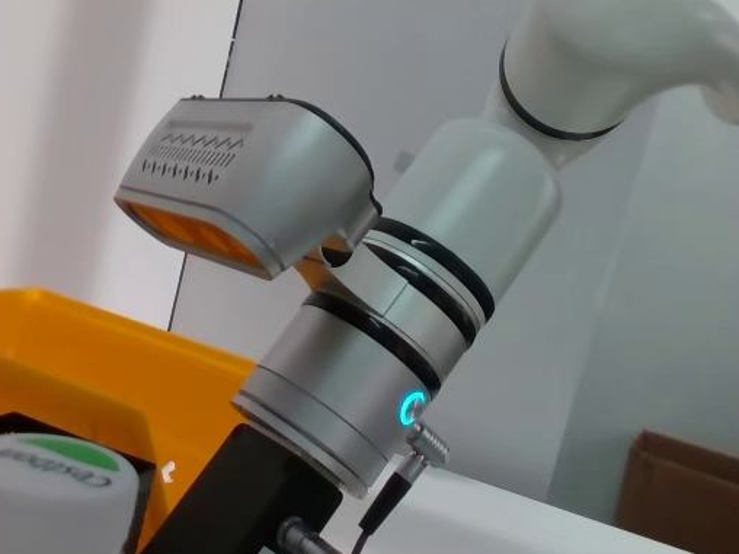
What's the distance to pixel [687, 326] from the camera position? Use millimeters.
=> I'd say 2638 mm.
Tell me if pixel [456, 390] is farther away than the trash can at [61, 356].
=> Yes.
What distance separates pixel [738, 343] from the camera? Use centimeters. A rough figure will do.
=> About 263 cm.
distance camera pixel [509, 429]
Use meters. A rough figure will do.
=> Somewhere near 0.84 m.
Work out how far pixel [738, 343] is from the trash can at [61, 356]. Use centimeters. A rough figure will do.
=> The distance is about 244 cm.
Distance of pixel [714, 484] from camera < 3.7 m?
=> Yes.
